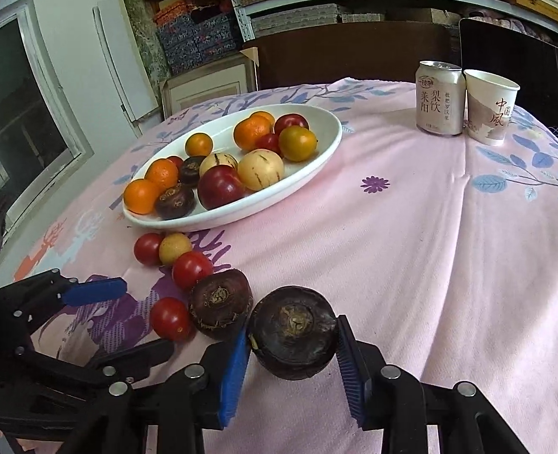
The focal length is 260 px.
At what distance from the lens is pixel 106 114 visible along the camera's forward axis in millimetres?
1104

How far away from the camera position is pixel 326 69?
37.29 inches

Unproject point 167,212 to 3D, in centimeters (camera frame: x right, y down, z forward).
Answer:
(-10.6, -1.5, 23.4)

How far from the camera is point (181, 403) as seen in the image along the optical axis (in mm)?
57

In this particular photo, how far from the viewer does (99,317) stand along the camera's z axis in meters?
0.190

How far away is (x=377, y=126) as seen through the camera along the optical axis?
30.6cm

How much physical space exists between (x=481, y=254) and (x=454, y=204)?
54mm

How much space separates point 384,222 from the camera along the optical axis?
0.607 feet

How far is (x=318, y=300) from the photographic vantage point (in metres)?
0.112

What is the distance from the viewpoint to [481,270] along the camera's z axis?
13.1 cm

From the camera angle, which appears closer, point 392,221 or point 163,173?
point 392,221

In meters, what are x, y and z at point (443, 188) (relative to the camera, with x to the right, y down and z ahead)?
(0.142, -0.037, 0.195)

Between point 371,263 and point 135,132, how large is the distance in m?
1.548

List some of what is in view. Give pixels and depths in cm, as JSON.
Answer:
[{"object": "pink cloth", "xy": [419, 242], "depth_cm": 16.3}, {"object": "can", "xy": [439, 97], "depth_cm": 23.5}, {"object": "plate", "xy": [317, 159], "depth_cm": 20.2}]

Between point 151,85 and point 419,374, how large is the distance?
172.4 cm

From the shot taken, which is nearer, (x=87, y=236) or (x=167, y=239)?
(x=167, y=239)

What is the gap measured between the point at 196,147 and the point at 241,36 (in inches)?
44.97

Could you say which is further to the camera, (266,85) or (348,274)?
(266,85)
